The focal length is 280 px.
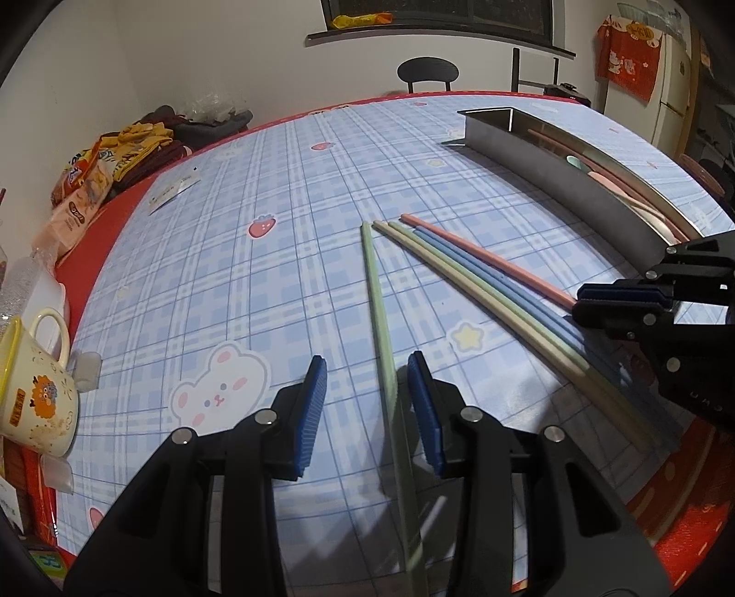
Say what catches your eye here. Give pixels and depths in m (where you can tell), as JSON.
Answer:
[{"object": "yellow-rimmed mug", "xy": [32, 391]}, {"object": "lone green chopstick", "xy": [379, 312], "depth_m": 0.149}, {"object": "black chair", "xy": [427, 74], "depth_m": 0.847}]

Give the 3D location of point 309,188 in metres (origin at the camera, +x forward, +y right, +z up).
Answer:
(0.245, -0.053, 0.098)

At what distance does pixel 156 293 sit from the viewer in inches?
7.37

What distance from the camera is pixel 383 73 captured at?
95.6 cm

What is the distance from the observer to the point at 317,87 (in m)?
0.940

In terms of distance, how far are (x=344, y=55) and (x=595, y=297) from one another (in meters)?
1.256

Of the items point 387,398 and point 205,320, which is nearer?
point 387,398

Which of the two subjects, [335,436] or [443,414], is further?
[335,436]

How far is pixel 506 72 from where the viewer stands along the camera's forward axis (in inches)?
39.86

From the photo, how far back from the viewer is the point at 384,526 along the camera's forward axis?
85 mm

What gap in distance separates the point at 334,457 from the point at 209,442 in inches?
2.27

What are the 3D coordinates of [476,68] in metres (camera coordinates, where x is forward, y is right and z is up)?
(0.990, 0.540, 1.120)

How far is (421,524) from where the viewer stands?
0.084 m

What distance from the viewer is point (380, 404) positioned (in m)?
0.120

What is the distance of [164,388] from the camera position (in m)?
0.133

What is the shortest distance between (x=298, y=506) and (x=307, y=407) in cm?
5.5

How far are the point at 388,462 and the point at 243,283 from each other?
143mm

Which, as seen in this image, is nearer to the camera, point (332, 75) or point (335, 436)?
point (335, 436)
